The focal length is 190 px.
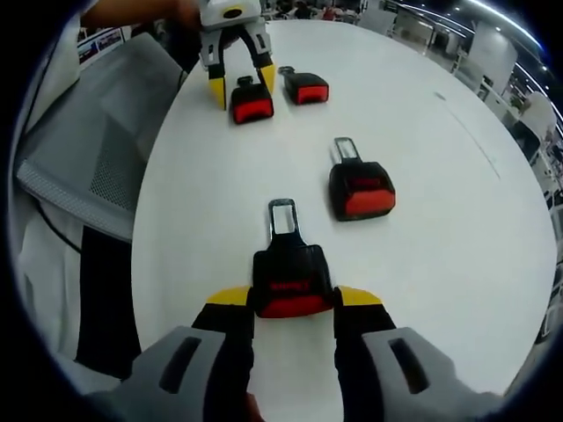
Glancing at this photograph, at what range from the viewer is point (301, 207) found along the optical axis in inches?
6.66

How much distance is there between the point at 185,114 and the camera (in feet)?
0.822

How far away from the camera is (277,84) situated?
0.931ft

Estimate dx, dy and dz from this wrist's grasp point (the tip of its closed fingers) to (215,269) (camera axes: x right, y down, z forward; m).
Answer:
(-0.063, -0.012, 0.017)

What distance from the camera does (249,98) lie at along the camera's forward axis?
7.89 inches

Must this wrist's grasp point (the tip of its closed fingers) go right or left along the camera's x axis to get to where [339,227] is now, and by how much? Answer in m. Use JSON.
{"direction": "right", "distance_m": 0.042}

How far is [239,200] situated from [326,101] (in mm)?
213

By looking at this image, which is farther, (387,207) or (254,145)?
(254,145)

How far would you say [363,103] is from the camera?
0.262 m

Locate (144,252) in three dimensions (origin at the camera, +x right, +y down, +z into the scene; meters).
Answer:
(-0.144, 0.043, 0.146)

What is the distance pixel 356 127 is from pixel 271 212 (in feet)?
0.562

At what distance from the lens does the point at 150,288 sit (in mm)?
130

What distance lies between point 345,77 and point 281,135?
255 mm

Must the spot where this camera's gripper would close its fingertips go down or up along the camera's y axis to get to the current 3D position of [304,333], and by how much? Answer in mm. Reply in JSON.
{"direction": "down", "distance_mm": 32}

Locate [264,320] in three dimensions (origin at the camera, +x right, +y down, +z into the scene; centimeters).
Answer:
(-1.7, 8.4, 12.5)

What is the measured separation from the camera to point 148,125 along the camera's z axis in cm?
35.0

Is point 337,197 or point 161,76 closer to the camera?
point 337,197

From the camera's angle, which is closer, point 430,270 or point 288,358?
point 288,358

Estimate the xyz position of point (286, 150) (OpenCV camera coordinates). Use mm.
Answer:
(-1, -66, 202)

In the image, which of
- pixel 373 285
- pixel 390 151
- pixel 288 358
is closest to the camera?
pixel 288 358

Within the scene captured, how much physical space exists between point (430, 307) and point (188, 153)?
0.319 m

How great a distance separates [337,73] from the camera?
0.323 metres

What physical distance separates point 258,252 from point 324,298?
0.058 meters

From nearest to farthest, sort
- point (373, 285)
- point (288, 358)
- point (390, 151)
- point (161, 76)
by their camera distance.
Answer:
point (288, 358), point (373, 285), point (390, 151), point (161, 76)

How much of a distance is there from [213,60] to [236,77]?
0.147m

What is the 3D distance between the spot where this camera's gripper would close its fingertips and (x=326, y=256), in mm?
44

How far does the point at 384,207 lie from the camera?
0.479ft
